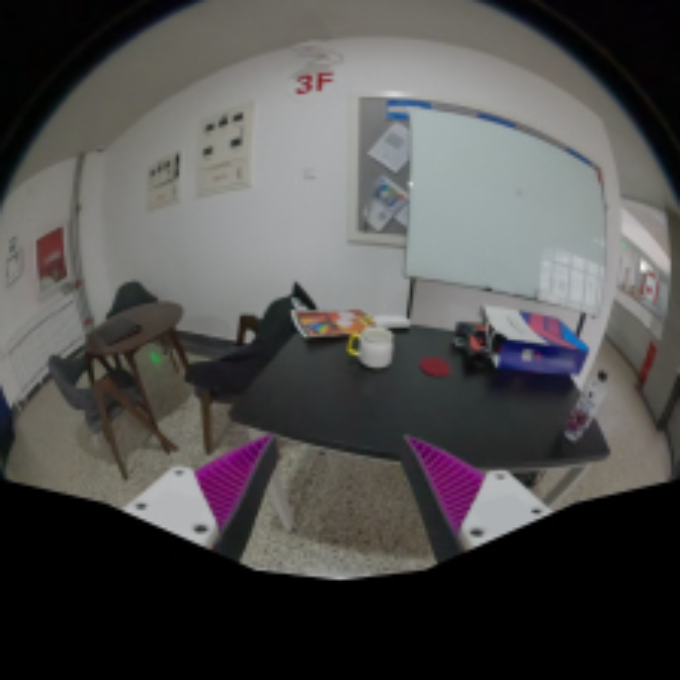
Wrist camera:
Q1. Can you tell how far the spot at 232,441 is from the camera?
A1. Relative to the camera, the spot at 232,441 sits at a depth of 55.5 inches.

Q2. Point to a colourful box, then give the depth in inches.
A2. 532,344, 26.3 inches

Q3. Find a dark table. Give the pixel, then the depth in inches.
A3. 365,402, 23.4 inches

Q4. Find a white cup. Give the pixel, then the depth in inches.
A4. 371,347, 26.9 inches

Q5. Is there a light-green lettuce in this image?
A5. no

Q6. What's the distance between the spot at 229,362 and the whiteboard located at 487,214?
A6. Taking depth into account, the spot at 229,362 and the whiteboard located at 487,214 are 51.5 inches apart.

